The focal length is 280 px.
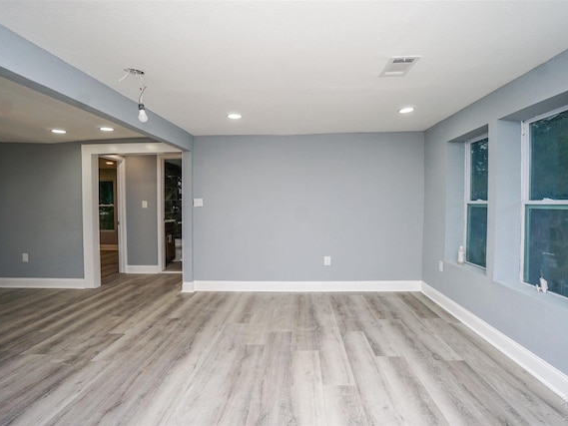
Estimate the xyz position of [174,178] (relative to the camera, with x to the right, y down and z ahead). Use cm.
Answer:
(-237, -76, 621)

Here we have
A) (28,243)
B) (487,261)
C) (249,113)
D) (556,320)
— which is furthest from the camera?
(28,243)

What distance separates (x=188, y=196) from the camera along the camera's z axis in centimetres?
412

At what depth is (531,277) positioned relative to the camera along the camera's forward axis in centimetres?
228

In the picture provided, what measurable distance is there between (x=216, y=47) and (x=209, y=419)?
2229mm

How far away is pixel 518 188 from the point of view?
7.74 feet

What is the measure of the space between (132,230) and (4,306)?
2042 mm

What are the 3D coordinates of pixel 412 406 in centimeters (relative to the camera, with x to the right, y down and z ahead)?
(79, 119, 169)

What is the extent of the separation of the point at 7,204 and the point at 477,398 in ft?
20.5

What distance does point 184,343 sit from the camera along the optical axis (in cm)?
258

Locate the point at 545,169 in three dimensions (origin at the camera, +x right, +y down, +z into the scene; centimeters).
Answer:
(210, -35, 215)

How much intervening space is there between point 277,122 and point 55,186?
362 cm

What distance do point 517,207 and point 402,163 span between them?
1.72 metres

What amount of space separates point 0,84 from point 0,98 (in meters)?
0.42

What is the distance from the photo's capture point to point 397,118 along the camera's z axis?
10.6ft

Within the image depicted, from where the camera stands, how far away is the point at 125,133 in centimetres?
393

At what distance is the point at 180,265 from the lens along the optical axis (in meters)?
5.92

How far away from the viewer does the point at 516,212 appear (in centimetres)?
237

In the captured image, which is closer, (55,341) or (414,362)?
(414,362)

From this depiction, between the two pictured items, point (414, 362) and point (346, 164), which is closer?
point (414, 362)

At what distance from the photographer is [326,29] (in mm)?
1545

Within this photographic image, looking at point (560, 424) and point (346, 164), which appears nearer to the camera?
point (560, 424)

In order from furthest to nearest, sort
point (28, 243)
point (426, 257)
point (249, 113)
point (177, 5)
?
1. point (28, 243)
2. point (426, 257)
3. point (249, 113)
4. point (177, 5)
